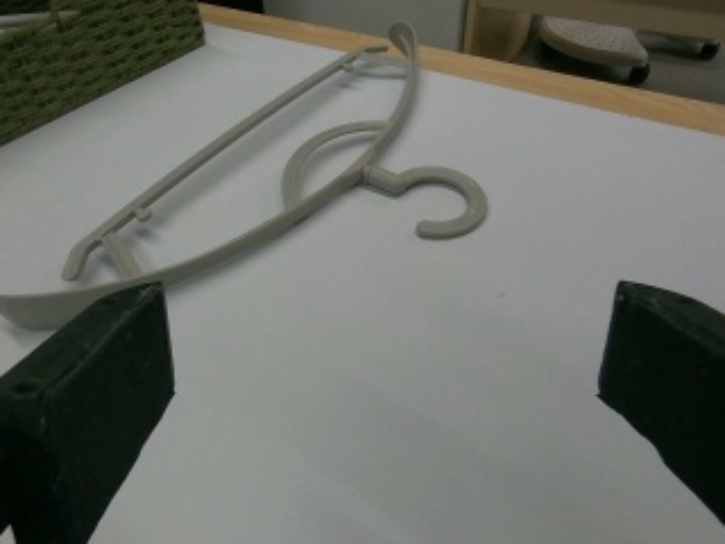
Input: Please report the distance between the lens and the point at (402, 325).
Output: 24.8 centimetres.
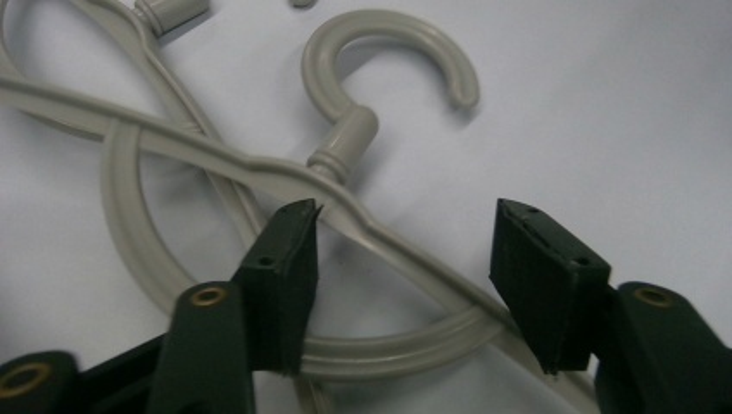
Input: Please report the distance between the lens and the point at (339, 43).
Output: 14.1 centimetres.
